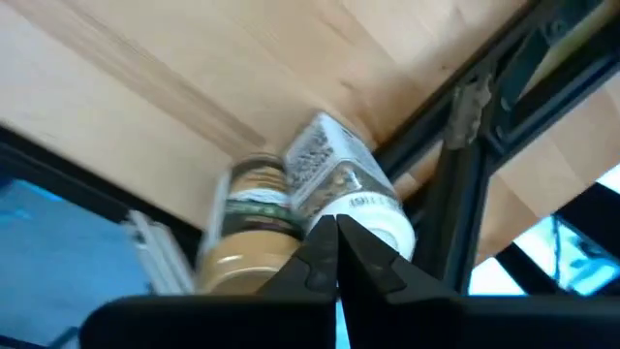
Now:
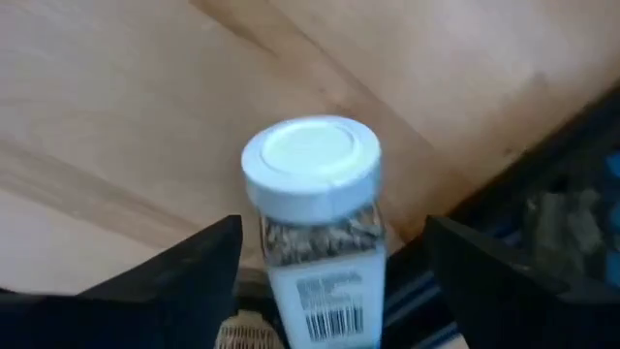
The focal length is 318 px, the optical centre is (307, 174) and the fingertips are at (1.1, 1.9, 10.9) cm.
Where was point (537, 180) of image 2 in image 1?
[460, 80]
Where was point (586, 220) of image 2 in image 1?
[485, 91]
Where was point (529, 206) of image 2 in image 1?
[455, 96]
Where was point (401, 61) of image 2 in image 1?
out of view
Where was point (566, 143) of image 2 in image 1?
[478, 56]
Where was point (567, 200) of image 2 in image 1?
[477, 85]
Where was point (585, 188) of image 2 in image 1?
[487, 76]
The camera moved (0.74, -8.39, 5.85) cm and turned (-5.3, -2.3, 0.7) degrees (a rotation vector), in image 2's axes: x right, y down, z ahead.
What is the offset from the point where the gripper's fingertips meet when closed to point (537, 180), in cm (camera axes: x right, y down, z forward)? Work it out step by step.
Same point in image 1: (460, 80)
Lens distortion: small
With the camera's turn undone = (460, 80) rotated by (5.3, 2.3, -0.7) degrees = (480, 43)
Shift in y = 43 - 180 = -137 px
Pixels from centre = 43 - 174 = -131 px
Depth = (focal length * move down - pixels from centre * move ahead) / shift = (318 * (-8.39) - (-131) * 5.85) / (-137) = (-2668.02 - (-766.35)) / (-137) = -1901.67 / (-137) = 13.9 cm
Right of the camera ~ 10.2 cm
Down from the camera ~ 0.3 cm
Offset = (right, down, depth) - fingertips = (10.2, 0.3, 13.9) - (1.1, 1.9, 10.9) = (9.1, -1.6, 3.0) cm
Would closing now pinch that exact spot? no
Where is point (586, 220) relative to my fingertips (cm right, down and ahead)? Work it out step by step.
Same point in image 1: (485, 91)
Lens distortion: small
With the camera's turn undone = (485, 91) rotated by (5.3, 2.3, -0.7) degrees = (507, 54)
Shift in y = 54 - 220 = -166 px
Pixels from centre = 54 - 174 = -120 px
Depth = (focal length * move down - pixels from centre * move ahead) / shift = (318 * (-8.39) - (-120) * 5.85) / (-166) = (-2668.02 - (-702)) / (-166) = -1966.02 / (-166) = 11.8 cm
Right of the camera ~ 10.5 cm
Down from the camera ~ 1.7 cm
Offset = (right, down, depth) - fingertips = (10.5, 1.7, 11.8) - (1.1, 1.9, 10.9) = (9.4, -0.2, 0.9) cm
Would closing now pinch that exact spot? no
